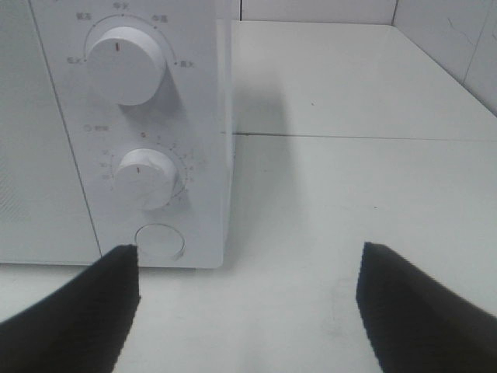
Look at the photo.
1. Looking at the picture, what's the actual width of the round button seen at 159,242? A rough figure will do.
To grasp the round button seen at 159,242, the gripper must open about 4 cm.
2. What's the camera depth reading for the control panel seen at 198,102? A rough figure will do.
The camera sees the control panel seen at 198,102 at a depth of 22 cm.
3. Tell me the distance from the viewpoint to the round button seen at 159,242. A rough figure will do.
The distance between the lens and the round button seen at 159,242 is 29 cm.
